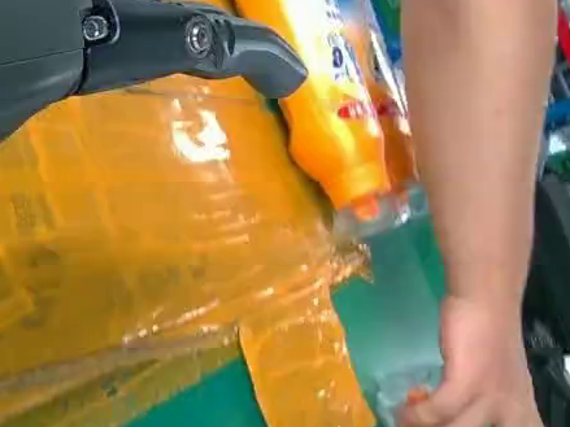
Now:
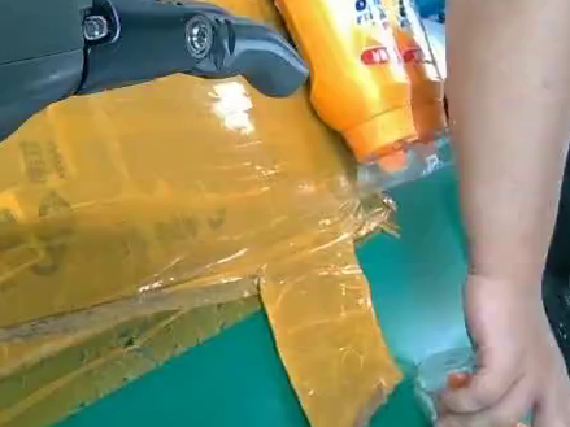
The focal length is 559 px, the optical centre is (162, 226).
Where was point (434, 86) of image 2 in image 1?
[405, 138]
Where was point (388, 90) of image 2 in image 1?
[363, 143]
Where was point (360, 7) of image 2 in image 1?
[337, 64]
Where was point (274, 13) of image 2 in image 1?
hidden
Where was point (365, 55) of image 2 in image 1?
[342, 110]
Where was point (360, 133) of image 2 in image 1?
[337, 183]
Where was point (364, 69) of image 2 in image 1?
[340, 123]
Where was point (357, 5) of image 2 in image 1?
[334, 63]
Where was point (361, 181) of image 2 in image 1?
[337, 229]
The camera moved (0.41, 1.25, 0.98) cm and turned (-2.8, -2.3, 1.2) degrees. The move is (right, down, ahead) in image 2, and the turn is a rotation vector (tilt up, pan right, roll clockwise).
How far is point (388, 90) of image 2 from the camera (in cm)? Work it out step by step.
In image 1: (363, 143)
Lens distortion: small
With the camera's turn undone = (363, 143) rotated by (2.8, 2.3, -1.2) degrees = (389, 109)
Shift in y = 109 - 90 = 19 px
Pixels from centre = 109 - 226 = -117 px
Depth = (focal length * move down - pixels from centre * move ahead) / shift = (559 * 1.25 - (-117) * 0.98) / 19 = (698.75 - (-114.66)) / 19 = 813.41 / 19 = 42.8 cm
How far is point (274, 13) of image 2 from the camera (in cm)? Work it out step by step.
In image 1: hidden, so can't triangulate
Depth by eye ≈ 45.8 cm
